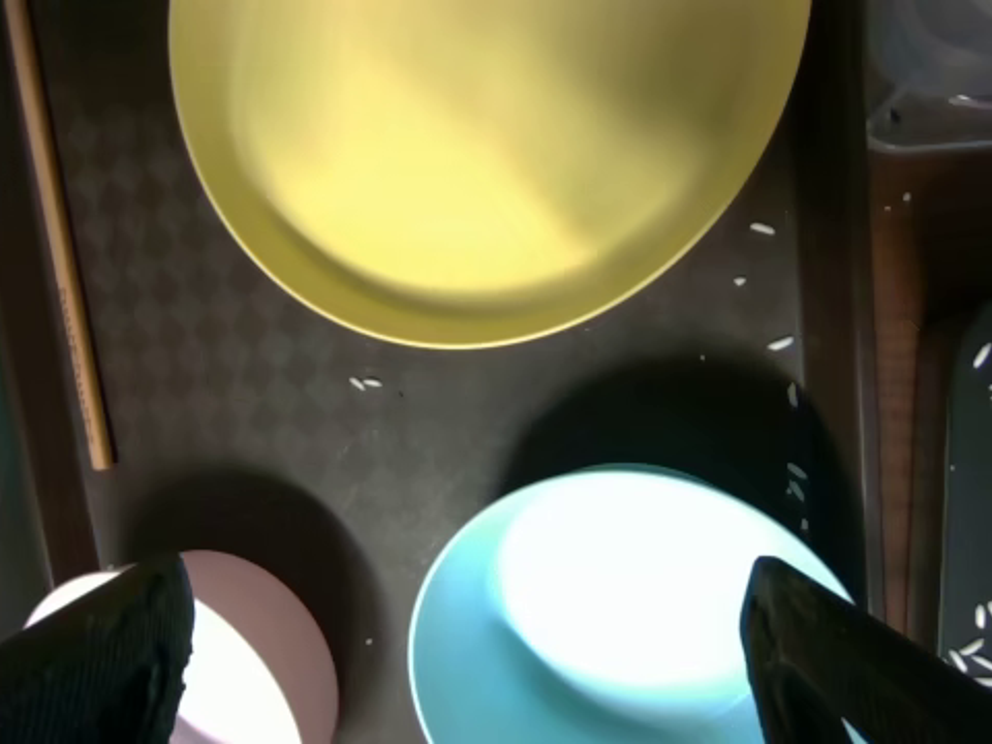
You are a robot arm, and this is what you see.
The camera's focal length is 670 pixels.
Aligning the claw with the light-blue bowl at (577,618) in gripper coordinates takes 3.8 cm to the right and 9.5 cm down.
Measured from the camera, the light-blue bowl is 22.0 cm away.
